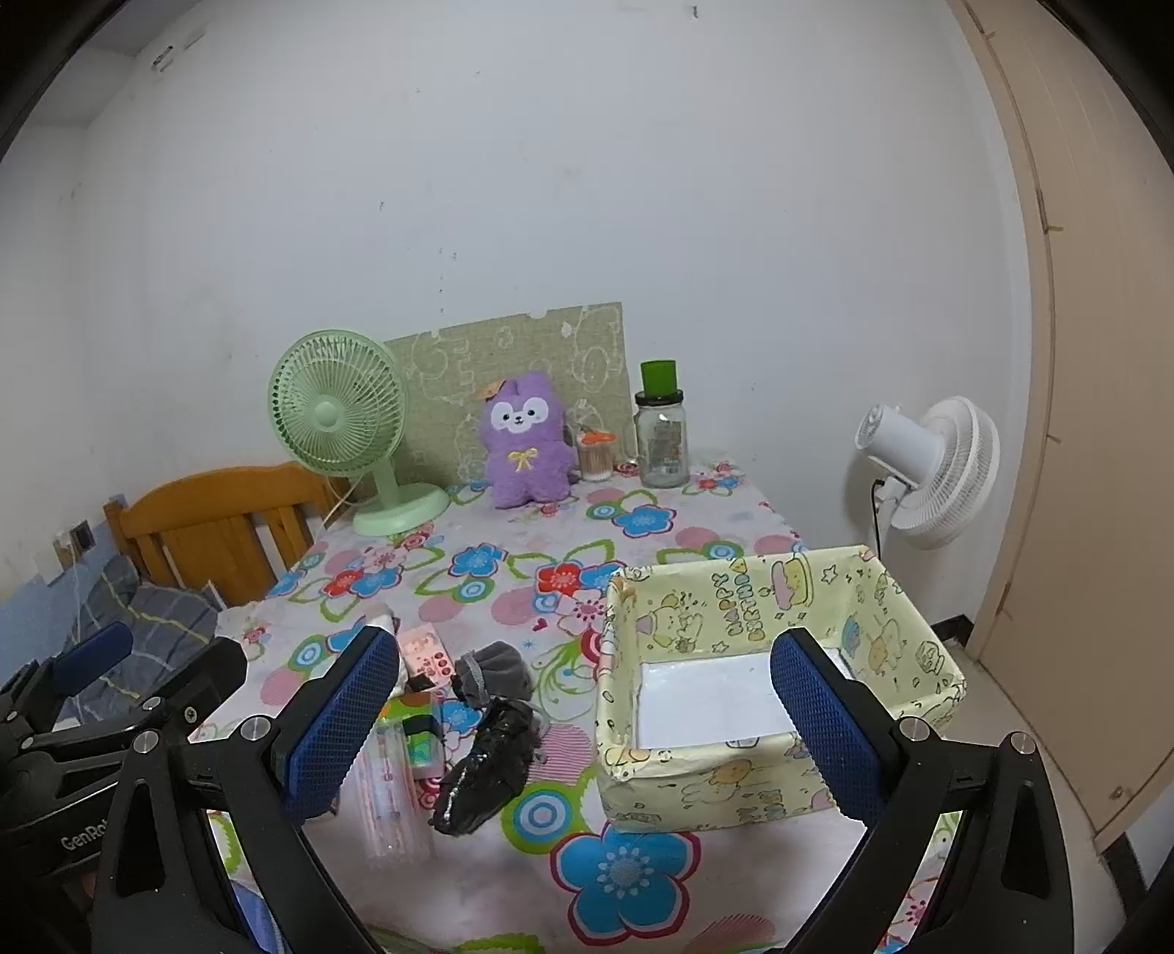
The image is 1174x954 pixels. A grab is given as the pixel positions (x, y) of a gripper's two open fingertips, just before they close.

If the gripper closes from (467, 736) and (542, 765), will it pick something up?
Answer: Yes

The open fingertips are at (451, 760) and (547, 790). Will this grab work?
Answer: Yes

